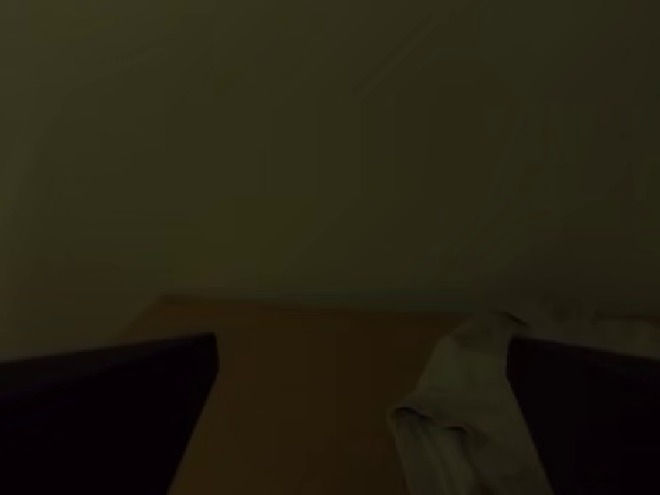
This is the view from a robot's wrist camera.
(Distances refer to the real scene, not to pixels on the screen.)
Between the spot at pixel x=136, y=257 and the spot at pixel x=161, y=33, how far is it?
28.3 cm.
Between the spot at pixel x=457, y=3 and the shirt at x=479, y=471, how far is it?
47.4 cm.
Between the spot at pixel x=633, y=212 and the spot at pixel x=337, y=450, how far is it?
49.0 cm.
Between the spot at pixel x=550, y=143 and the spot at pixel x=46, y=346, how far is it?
76.1 cm.
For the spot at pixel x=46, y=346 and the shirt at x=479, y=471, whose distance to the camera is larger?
The spot at pixel x=46, y=346.
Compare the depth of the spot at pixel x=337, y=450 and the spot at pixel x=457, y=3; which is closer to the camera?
The spot at pixel x=337, y=450.
